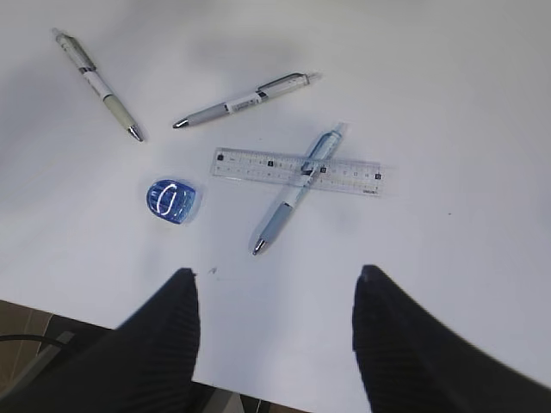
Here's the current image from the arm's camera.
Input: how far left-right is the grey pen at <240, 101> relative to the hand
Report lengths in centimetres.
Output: 2.5 cm to the left
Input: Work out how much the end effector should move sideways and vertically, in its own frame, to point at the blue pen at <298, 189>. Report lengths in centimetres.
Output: 2.8 cm to the right / 8.7 cm down
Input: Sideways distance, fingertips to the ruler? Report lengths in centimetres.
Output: 2.8 cm to the right
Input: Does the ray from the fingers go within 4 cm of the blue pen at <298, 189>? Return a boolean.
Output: false
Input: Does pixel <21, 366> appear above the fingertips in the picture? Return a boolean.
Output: false
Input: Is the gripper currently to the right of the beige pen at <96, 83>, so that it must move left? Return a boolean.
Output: true
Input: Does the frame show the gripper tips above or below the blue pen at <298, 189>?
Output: below
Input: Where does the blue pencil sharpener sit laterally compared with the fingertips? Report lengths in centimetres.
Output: 8.6 cm to the left
